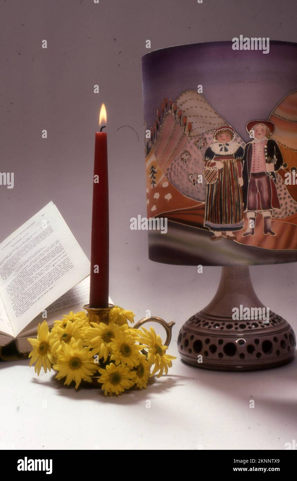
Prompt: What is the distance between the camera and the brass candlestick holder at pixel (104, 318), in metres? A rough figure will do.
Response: 1.12

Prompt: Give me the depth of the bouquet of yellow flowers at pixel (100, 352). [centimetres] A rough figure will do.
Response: 109

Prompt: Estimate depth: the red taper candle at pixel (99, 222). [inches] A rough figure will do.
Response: 43

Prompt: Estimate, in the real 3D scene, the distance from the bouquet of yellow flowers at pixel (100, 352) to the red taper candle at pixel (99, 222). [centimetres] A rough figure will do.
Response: 16

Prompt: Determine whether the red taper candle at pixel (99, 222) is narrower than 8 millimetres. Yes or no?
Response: no

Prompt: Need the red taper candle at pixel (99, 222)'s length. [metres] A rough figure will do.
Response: 0.25

